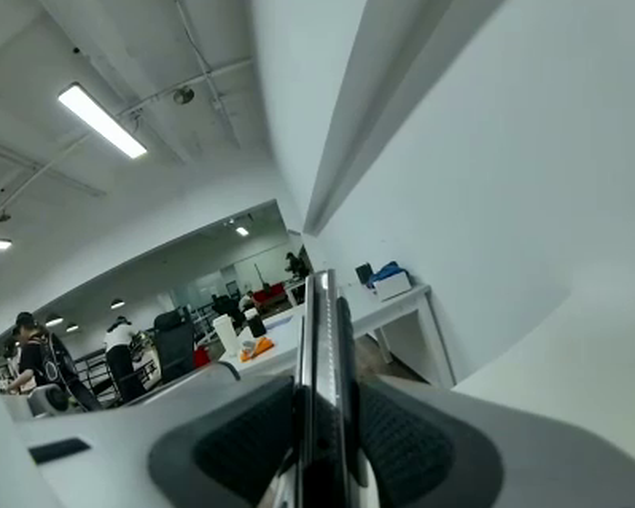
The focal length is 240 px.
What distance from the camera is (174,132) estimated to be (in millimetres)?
2810

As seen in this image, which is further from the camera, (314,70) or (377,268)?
(377,268)

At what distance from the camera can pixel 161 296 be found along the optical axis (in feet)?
14.865

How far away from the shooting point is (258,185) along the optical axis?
3.628 m

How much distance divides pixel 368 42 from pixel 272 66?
1.222m

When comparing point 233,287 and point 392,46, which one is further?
point 233,287

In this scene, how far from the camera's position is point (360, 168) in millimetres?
1170

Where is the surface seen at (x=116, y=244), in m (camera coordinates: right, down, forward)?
(-3.363, -0.169, 3.346)

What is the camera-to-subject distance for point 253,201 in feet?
11.788

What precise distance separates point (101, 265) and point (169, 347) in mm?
2853

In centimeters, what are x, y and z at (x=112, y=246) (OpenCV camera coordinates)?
(-346.7, -14.4, 333.5)

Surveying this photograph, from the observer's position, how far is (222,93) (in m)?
2.420

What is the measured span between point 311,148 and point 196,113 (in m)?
2.416

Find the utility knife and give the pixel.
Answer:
(317, 332)

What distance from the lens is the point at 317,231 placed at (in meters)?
3.241

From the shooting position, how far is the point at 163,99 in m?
2.162

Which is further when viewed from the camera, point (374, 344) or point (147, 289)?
point (147, 289)
